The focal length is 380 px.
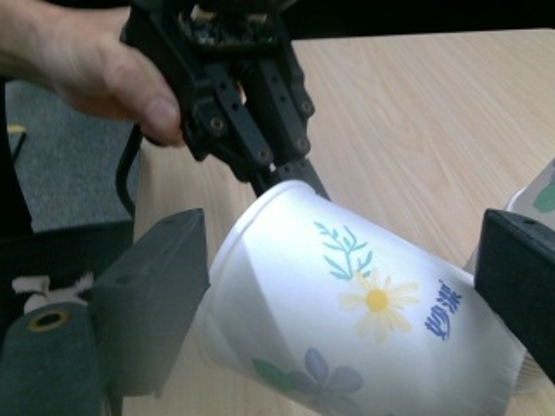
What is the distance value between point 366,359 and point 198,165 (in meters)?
0.280

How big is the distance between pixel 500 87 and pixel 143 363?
49.7 cm

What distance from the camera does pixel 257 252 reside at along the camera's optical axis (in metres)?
0.093

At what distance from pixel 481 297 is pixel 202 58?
140 millimetres

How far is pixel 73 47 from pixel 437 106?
351 mm

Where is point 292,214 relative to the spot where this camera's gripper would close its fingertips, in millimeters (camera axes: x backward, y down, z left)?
(12, -5, 14)

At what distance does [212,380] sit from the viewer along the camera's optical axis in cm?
21.7

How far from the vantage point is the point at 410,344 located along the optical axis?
0.273 ft

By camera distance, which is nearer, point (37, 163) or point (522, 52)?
point (522, 52)

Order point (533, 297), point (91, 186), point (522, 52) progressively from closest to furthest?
point (533, 297) < point (522, 52) < point (91, 186)

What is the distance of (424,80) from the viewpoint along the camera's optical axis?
1.443 feet

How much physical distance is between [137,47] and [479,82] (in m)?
0.419

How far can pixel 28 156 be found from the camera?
1386 millimetres

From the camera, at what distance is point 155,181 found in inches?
12.96

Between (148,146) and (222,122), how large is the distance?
0.223 meters

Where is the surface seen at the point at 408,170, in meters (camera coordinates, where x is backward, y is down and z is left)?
(-0.332, -0.034, -0.119)

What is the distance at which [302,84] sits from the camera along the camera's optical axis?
0.189m

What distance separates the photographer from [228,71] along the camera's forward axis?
174mm

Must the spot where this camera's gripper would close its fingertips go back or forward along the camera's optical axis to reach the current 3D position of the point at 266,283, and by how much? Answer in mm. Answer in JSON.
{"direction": "back", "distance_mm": 21}

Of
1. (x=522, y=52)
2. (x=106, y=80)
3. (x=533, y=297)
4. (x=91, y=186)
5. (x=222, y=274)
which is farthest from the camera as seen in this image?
(x=91, y=186)

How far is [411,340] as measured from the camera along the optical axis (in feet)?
0.274

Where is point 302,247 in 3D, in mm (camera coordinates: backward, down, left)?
(-93, 10, -6)

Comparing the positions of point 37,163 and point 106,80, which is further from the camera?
point 37,163

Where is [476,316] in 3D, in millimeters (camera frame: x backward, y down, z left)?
(-86, 26, -47)

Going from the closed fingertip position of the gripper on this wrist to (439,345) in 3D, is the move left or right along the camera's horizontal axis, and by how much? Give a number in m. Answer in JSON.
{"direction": "right", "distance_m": 0.019}

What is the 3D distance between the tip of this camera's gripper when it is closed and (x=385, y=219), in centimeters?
19.5
